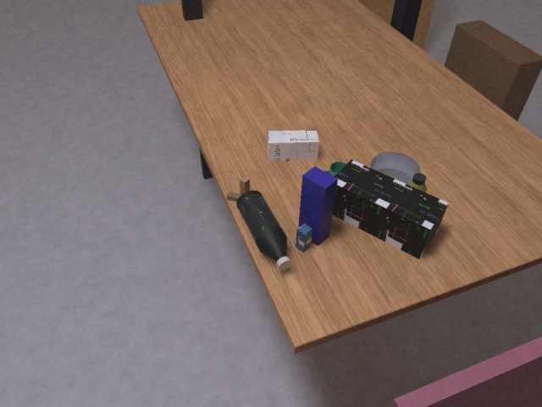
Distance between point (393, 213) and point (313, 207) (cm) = 18.1
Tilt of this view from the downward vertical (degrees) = 45
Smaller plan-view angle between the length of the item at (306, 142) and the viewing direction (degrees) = 86
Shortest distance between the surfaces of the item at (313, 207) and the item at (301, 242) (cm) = 1.4
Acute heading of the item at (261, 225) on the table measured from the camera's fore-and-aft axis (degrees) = 24
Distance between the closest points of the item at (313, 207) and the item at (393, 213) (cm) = 6.1
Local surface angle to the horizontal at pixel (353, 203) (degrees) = 90
